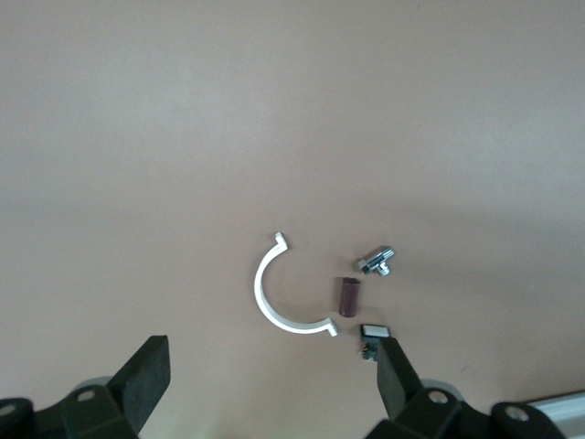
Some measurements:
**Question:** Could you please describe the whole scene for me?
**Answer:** A few small items lie on a plain beige-grey surface: a white curved piece, a dark brown cylinder, a shiny metal fitting, and a dark piece with a light top partly behind a gripper jaw. Two black gripper jaws reach in from the bottom of the view. A pale, straight-edged object is partly visible in the lower right corner.

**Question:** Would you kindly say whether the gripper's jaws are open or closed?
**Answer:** Open

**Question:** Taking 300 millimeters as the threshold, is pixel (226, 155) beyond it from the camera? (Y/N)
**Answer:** Y

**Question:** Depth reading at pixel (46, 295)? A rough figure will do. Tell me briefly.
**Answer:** 633 millimeters from the camera.

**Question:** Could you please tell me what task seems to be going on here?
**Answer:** Possibly picking up small parts

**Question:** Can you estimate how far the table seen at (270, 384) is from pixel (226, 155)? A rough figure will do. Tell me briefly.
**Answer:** Just about 417 millimeters.

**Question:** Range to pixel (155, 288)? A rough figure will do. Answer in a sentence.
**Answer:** Its depth is about 622 millimeters.

